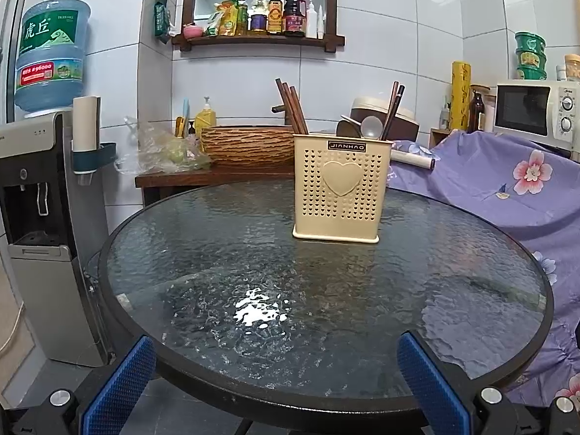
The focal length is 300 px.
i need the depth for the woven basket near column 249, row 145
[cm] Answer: 94.3
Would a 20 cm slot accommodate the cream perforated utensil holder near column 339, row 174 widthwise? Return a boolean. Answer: true
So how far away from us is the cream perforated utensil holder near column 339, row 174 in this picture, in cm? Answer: 41.1
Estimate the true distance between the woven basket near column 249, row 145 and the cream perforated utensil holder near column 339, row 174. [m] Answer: 0.606
